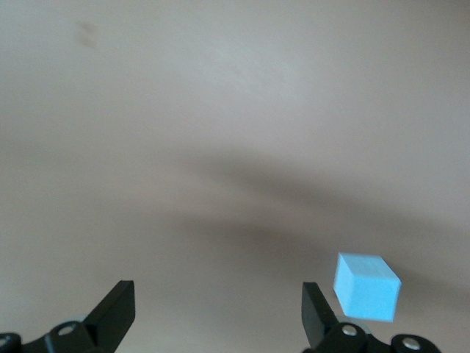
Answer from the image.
> I'm about to grab the blue block at <366, 287>. How wide is it?
From the image, the width of the blue block at <366, 287> is estimated at 9.0 cm.
> Quick one: depth of the blue block at <366, 287>?
The blue block at <366, 287> lies at roughly 35.7 cm from the camera.
